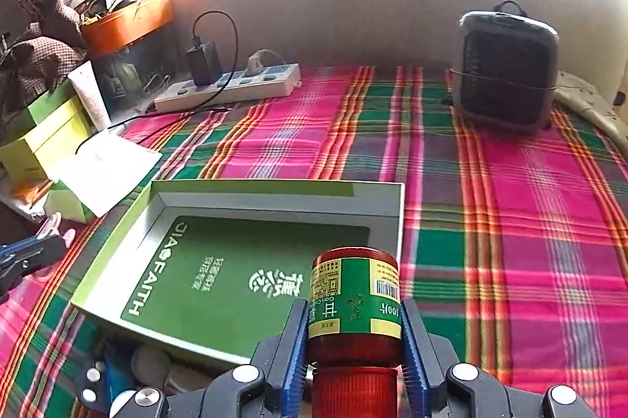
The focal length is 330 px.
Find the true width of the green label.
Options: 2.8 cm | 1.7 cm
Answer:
2.8 cm
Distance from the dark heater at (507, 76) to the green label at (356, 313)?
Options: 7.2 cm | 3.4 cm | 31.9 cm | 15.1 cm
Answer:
31.9 cm
